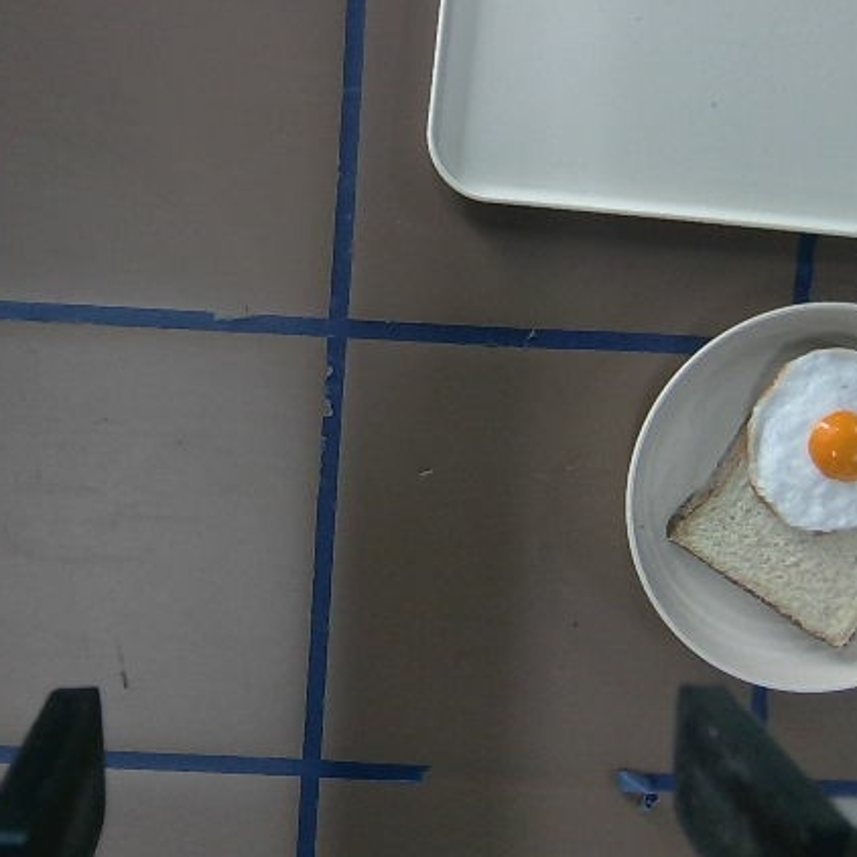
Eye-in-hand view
Direction to move the gripper sideways, away from the bread: left.
The sideways direction that takes the gripper toward the plate seen at <697, 415> is right.
The side of the image the plate seen at <697, 415> must move toward to reach the fried egg is the right.
